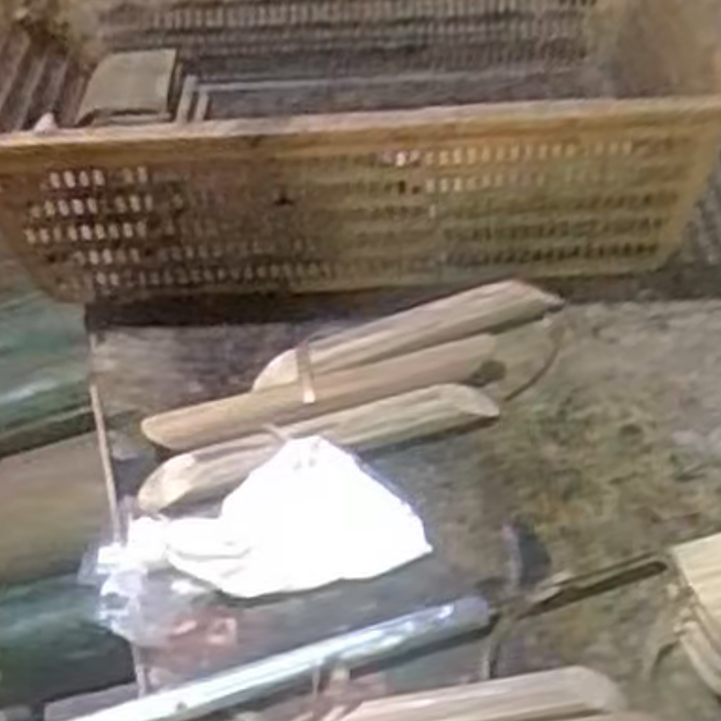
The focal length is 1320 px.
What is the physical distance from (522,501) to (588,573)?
0.162ft

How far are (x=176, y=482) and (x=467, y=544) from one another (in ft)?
0.406

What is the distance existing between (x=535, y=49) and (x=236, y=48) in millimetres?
194

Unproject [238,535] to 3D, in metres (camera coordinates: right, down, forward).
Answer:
(-0.047, 0.067, 0.507)

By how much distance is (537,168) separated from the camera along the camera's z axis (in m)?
0.600

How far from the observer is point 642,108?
22.50 inches

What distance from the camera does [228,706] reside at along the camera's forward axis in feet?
1.487

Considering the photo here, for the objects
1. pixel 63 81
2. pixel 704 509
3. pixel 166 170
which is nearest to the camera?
pixel 704 509

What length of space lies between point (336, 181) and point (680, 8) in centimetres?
22.7

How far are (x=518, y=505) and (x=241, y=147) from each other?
0.196 meters

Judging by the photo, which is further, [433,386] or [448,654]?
[433,386]

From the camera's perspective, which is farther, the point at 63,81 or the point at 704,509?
the point at 63,81

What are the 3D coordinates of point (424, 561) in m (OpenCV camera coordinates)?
(0.025, 0.078, 0.508)

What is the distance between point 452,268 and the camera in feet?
2.166

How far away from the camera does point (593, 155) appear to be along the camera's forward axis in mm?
596

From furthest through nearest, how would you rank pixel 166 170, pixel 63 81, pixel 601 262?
pixel 63 81, pixel 601 262, pixel 166 170

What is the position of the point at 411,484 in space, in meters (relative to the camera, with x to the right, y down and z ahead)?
(0.021, 0.051, 0.542)

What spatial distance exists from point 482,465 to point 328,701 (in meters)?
0.140

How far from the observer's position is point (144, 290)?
0.664 m

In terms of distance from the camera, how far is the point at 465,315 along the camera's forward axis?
2.054 ft

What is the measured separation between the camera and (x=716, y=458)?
552 millimetres

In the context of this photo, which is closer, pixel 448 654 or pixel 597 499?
pixel 448 654

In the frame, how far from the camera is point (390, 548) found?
51.2cm
